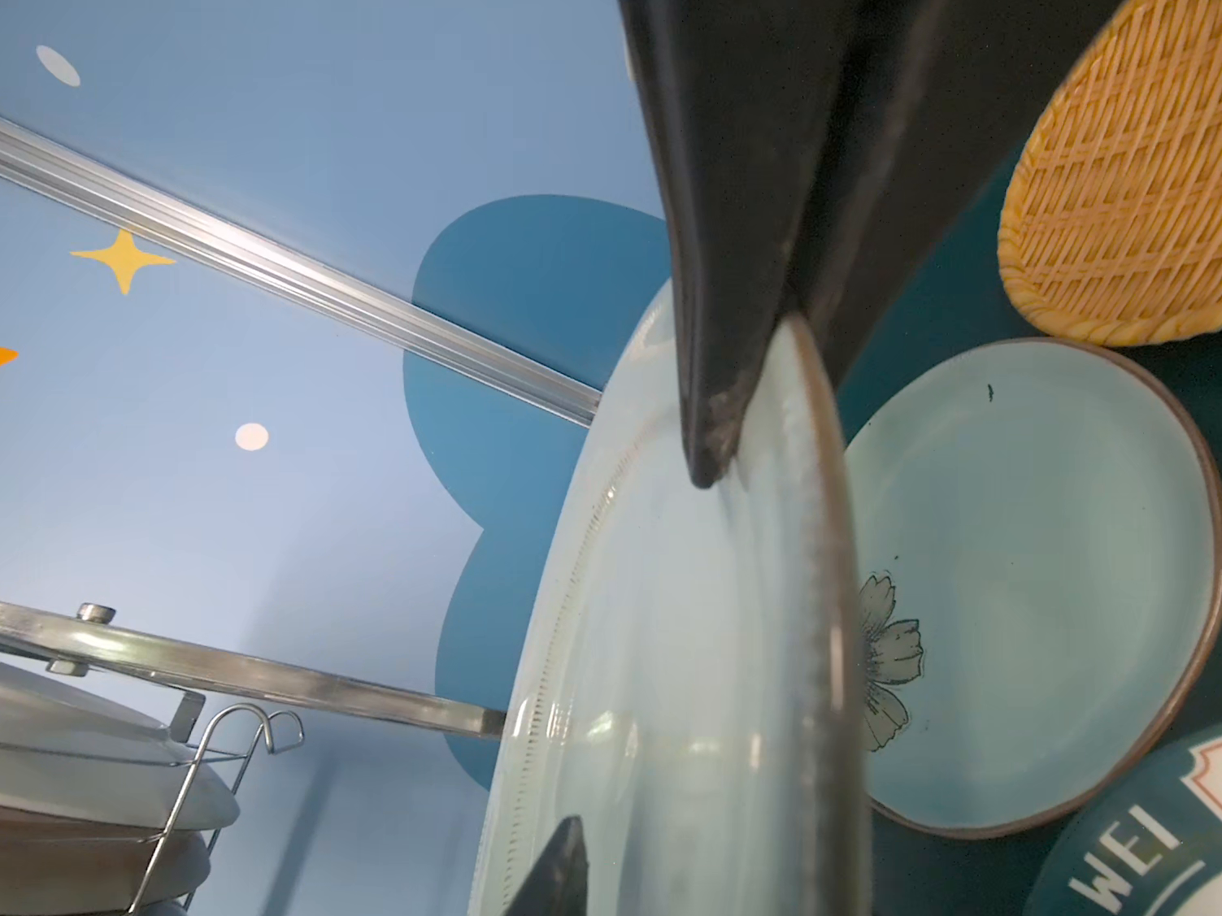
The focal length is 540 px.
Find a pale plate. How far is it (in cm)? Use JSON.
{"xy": [1039, 508], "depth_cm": 22.6}
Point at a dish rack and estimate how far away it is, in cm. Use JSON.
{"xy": [80, 630], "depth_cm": 18.4}
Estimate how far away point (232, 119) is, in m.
0.434
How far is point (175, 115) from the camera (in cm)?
43.7
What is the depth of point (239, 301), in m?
0.522
